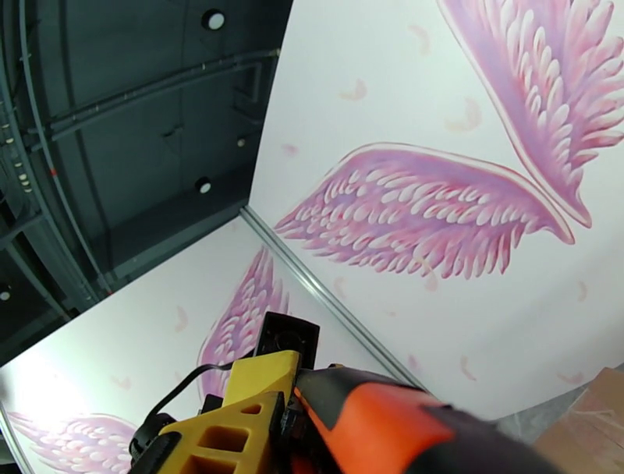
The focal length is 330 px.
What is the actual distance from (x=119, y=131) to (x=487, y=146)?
8.716 feet

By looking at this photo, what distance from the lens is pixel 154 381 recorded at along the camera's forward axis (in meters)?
0.67

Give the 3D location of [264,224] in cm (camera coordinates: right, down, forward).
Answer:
(-17.3, -4.1, 100.9)

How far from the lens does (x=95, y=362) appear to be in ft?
2.09

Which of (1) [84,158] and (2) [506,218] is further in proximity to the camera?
(1) [84,158]

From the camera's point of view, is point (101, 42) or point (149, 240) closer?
point (101, 42)

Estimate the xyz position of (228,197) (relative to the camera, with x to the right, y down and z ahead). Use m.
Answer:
(-1.029, -0.444, 3.574)

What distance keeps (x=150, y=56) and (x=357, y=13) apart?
6.997 feet

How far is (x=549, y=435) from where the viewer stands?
0.23 meters

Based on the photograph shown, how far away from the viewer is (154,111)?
229.9cm

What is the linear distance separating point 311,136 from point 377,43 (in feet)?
0.90

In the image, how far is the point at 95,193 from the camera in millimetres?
2369

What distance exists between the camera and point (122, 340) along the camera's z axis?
700 mm

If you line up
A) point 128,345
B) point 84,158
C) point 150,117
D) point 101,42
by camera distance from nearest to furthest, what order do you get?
point 128,345, point 101,42, point 84,158, point 150,117

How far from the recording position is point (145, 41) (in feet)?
5.70

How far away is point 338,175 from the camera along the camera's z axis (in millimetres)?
697

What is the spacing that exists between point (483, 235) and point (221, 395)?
2.190 feet
